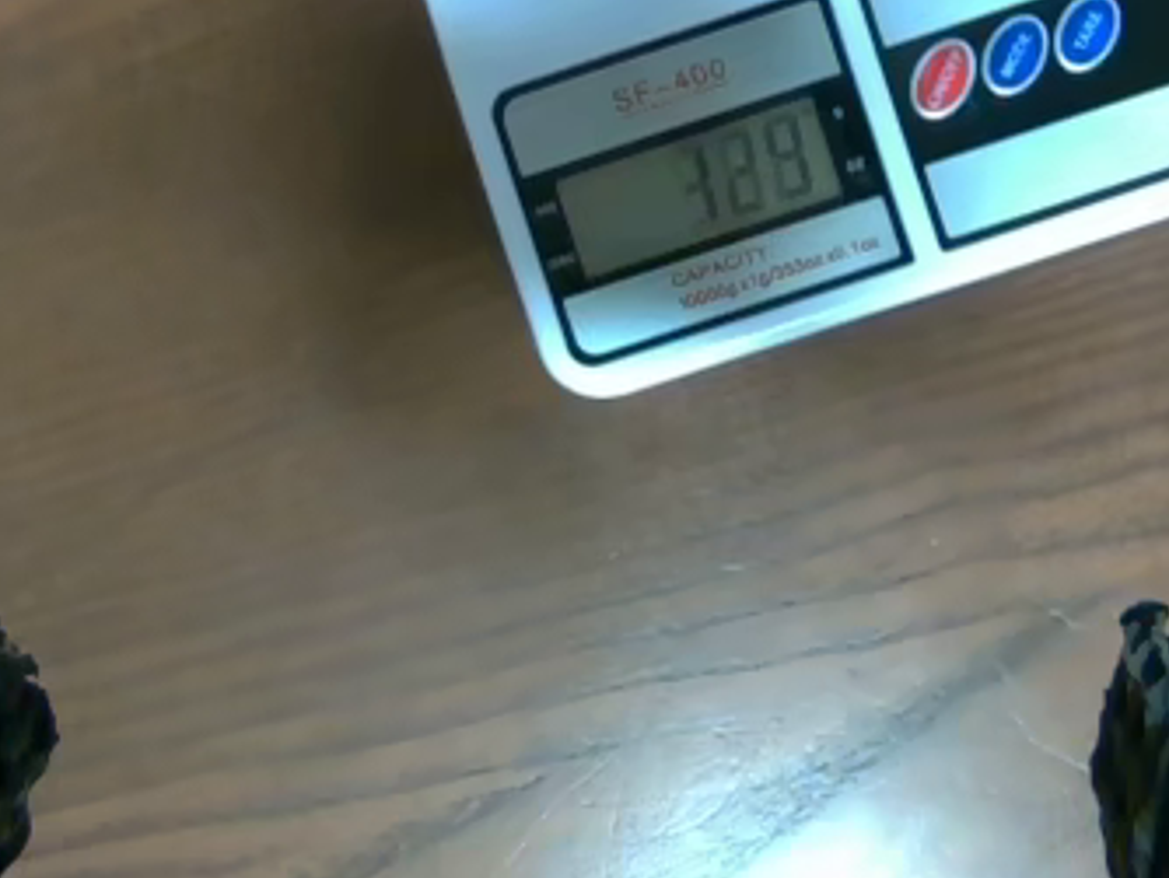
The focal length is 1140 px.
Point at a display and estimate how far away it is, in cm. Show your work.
Pixel: (733, 176)
Endpoints: (573, 232), (828, 144)
Apparent size = √((828 - 573)² + (232 - 144)²) = 270 px
Physical size ≈ 5.1 cm
Distance from the camera = focal length · physical size / apparent size = 1140 · 5.1 / 270 = 21.5 cm
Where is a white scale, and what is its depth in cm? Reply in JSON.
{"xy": [852, 5], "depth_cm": 21.6}
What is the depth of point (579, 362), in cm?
21.8
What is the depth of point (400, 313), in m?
0.237
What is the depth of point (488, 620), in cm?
22.9
